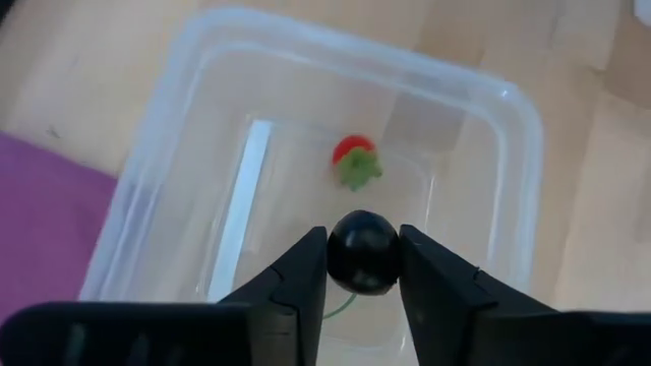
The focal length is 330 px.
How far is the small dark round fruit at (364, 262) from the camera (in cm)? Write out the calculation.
True span: about 2.5 cm
Edge pixels: (364, 210), (364, 294)
Apparent span = 294 - 210 = 84 px
Depth = focal length * true span / apparent span = 330 * 2.5 / 84 = 9.8 cm
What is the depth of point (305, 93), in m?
0.208
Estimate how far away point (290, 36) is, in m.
0.211
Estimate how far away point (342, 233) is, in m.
0.099
